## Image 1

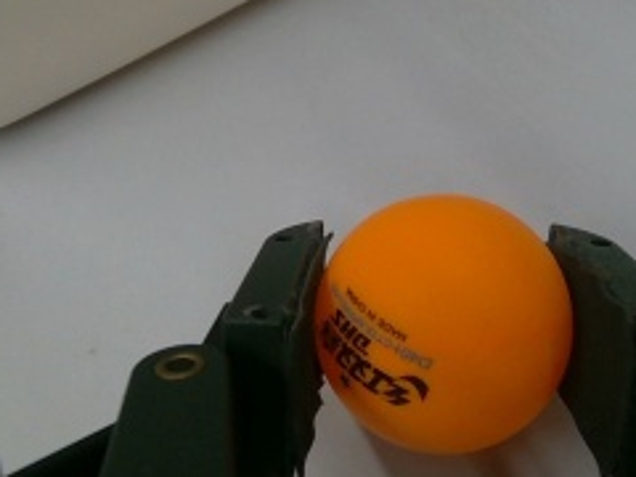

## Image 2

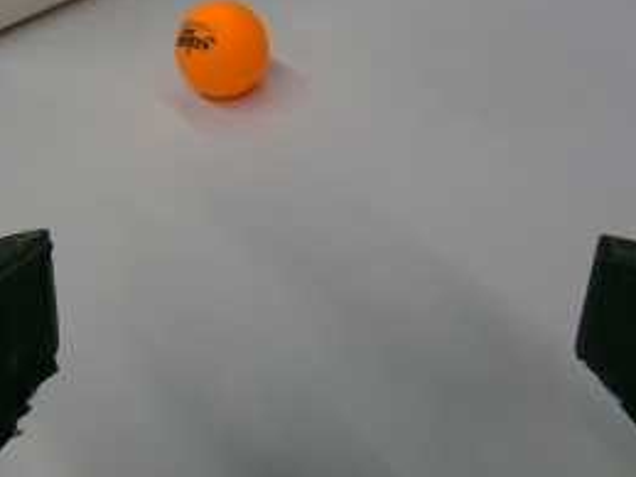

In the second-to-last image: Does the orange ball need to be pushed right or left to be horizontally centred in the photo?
Left.

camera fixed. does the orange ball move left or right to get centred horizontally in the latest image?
Right.

